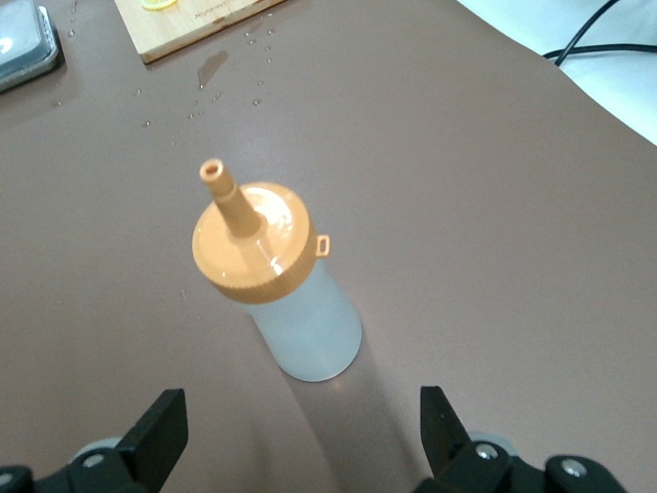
Estimate where the nozzle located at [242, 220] is relative to the camera in 3D, returning x, y, z in metres with axes x right, y down, z forward. -0.035, -0.011, 0.158
